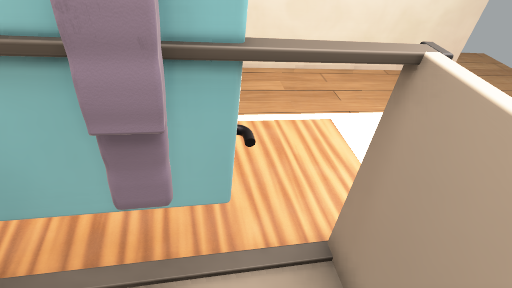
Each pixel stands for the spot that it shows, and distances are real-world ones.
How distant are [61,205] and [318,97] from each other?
6.850 feet

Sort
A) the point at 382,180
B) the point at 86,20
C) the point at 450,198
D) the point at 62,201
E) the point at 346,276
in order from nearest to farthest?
the point at 86,20 → the point at 450,198 → the point at 62,201 → the point at 382,180 → the point at 346,276

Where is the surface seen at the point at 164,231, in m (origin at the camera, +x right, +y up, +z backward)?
(-0.095, -0.090, -0.321)

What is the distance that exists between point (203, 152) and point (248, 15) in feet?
7.15

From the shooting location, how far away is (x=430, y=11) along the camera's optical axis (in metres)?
2.44

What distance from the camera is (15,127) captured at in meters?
0.16

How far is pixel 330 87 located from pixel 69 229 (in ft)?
7.23

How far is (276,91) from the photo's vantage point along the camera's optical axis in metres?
2.18

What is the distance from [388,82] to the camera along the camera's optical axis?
2.51 metres

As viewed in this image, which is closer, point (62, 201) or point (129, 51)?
point (129, 51)

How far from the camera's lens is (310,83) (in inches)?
92.05

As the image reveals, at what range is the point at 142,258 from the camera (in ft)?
0.97

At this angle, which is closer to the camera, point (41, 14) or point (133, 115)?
point (133, 115)

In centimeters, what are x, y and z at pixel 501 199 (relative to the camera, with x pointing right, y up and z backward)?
(11.0, -2.5, -13.9)

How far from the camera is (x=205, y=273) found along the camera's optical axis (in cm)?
27.6

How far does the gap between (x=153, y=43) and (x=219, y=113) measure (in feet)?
0.31

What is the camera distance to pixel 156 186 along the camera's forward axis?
0.13 metres

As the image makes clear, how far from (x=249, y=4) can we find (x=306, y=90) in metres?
0.71

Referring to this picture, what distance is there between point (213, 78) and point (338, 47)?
7.1cm

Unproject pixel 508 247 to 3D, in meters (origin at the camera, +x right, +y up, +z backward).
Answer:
(0.111, -0.045, -0.137)

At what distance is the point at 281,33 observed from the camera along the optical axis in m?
2.31

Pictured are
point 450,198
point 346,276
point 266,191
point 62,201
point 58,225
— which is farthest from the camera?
point 266,191
